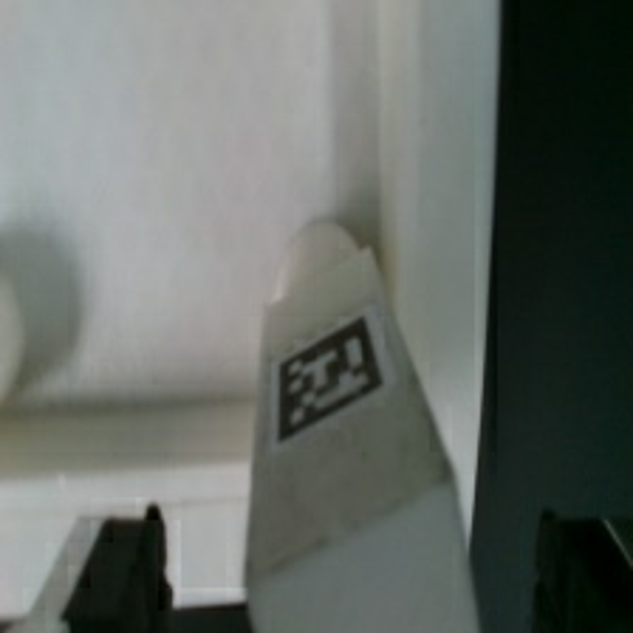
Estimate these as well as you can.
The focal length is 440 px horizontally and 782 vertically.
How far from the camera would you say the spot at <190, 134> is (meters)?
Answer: 0.138 meters
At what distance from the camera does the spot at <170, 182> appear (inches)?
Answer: 5.5 inches
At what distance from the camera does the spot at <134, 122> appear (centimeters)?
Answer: 13.6 centimeters
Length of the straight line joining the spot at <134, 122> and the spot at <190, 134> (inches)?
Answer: 0.7 inches
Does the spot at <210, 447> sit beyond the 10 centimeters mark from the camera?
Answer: yes
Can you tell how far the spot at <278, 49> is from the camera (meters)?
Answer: 0.136 meters
